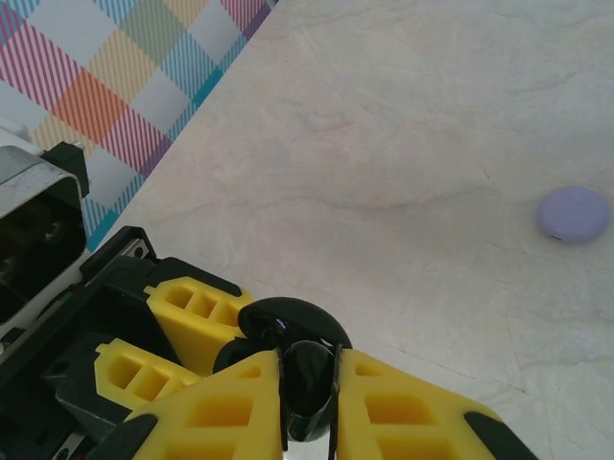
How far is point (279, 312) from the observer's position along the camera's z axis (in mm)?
138

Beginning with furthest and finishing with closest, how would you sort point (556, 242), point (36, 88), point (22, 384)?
point (36, 88) → point (556, 242) → point (22, 384)

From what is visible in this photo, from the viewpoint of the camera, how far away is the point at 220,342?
0.490 feet

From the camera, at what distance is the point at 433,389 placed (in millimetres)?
70

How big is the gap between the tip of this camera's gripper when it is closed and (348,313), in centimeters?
30.0

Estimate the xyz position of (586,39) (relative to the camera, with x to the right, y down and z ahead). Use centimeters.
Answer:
(29.7, -20.1, 39.1)

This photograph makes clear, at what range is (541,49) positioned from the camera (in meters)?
0.411

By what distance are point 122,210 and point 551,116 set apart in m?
0.692

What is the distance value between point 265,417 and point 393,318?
318mm

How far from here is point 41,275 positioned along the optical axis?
12.9cm

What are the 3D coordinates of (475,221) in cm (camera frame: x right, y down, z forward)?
(16.8, -0.9, 36.5)

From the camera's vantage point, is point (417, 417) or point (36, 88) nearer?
point (417, 417)

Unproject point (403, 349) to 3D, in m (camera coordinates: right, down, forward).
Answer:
(0.093, 0.109, 0.345)

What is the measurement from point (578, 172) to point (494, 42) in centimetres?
20.3

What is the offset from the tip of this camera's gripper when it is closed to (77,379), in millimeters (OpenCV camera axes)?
(-77, 15, 33)

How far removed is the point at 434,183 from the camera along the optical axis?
40.2 cm

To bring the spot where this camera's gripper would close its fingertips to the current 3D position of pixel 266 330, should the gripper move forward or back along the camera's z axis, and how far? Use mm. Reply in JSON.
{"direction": "forward", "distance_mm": 48}

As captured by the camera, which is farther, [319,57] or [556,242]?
[319,57]

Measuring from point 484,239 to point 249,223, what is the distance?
284 mm

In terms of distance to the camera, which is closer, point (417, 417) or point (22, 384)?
point (417, 417)

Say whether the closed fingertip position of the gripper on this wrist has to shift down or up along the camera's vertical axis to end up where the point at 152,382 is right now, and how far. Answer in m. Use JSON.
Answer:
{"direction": "down", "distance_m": 0.018}

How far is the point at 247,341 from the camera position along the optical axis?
5.70 inches

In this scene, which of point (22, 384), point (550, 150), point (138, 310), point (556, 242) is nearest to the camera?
point (22, 384)

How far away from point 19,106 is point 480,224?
2.104 feet

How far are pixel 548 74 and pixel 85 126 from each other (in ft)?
2.167

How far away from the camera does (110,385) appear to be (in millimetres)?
124

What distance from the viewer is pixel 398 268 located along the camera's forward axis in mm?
381
